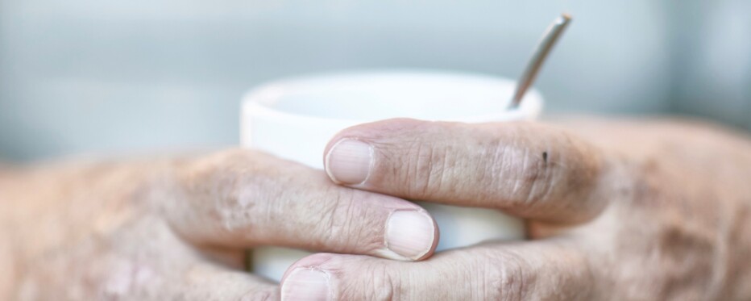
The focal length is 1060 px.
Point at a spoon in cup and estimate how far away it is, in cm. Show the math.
Pixel: (539, 57)
Opposite edges: (510, 107), (565, 14)
Apparent size = √((565 - 510)² + (107 - 14)²) = 108 px
Actual size ≈ 3.1 cm
Depth = focal length · actual size / apparent size = 1060 · 3.1 / 108 = 30.4 cm
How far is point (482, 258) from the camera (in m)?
0.29
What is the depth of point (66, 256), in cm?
36.4
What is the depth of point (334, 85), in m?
0.34
